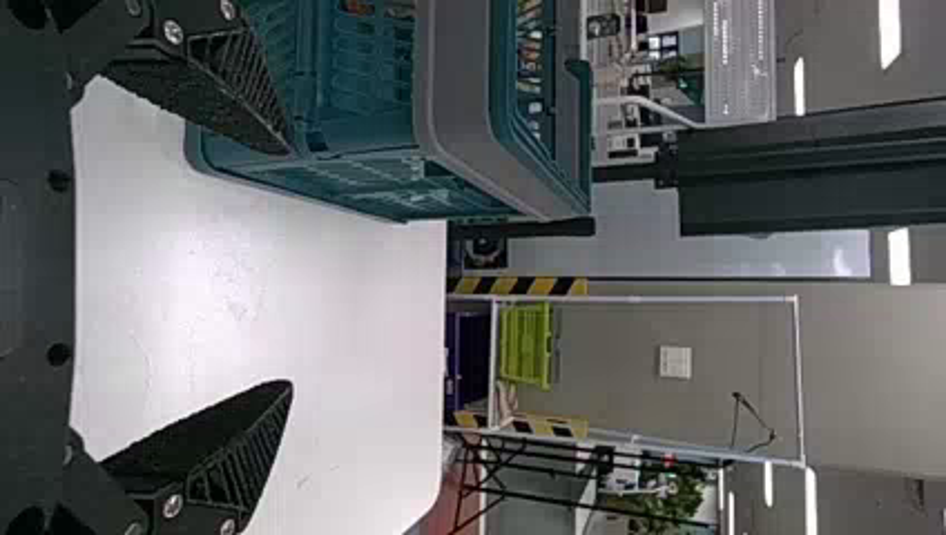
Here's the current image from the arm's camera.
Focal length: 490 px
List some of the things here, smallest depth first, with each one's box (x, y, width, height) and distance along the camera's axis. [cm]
- teal plastic basket: [185, 0, 386, 221]; 31.4 cm
- lime green plastic crate: [500, 303, 53, 87]; 193.1 cm

